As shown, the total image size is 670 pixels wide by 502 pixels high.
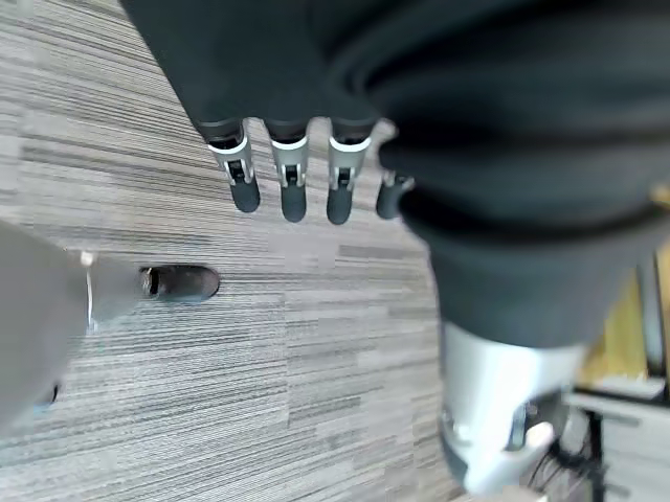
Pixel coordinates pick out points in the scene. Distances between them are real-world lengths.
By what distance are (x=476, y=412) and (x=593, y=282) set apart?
0.07 metres

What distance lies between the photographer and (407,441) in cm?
83.9

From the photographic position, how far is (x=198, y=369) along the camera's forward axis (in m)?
0.59

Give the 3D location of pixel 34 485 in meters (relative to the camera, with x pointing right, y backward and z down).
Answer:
(-0.446, -0.454, 0.311)

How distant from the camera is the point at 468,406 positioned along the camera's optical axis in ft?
0.38

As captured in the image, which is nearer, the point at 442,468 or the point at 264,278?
the point at 264,278

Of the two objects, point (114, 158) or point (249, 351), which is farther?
point (249, 351)

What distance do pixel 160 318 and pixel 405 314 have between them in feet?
1.87

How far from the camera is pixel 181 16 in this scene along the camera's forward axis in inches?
2.22

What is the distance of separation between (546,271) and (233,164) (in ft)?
0.39

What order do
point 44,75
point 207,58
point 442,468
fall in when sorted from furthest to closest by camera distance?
1. point 442,468
2. point 44,75
3. point 207,58

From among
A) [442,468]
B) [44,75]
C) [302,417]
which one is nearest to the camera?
[44,75]

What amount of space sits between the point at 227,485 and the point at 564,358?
693 millimetres

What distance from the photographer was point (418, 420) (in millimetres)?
865

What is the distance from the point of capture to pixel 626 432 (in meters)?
1.27

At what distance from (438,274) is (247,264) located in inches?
23.26

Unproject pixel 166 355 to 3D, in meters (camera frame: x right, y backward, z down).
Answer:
(-0.306, -0.562, 0.147)

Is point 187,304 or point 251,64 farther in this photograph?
point 187,304

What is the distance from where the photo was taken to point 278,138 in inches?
4.74

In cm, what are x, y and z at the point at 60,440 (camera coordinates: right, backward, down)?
(-42.1, -47.6, 25.4)

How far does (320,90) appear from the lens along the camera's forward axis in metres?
0.07

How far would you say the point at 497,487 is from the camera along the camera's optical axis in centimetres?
18.0

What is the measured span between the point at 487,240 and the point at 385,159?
0.03 meters
